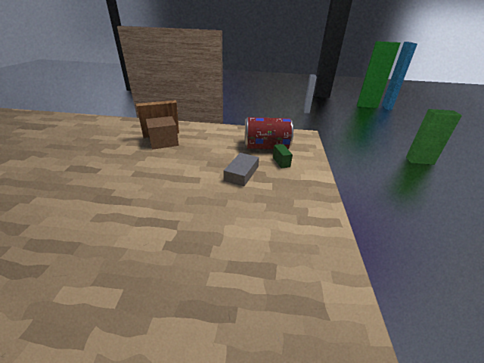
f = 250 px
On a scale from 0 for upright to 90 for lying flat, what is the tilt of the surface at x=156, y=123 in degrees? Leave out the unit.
89

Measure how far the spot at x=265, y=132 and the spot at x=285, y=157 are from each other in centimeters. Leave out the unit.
8.1

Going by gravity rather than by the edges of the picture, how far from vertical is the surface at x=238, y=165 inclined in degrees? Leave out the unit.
90

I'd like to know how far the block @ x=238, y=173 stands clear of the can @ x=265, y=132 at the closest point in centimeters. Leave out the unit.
4.5

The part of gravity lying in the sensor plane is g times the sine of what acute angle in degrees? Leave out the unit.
55

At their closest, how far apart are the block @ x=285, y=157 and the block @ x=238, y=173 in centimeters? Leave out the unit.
4.6

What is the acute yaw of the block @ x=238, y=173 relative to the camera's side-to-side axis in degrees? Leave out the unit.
67

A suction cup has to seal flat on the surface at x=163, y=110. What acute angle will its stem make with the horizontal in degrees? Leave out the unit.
13

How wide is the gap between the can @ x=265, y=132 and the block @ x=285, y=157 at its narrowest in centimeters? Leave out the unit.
1.0

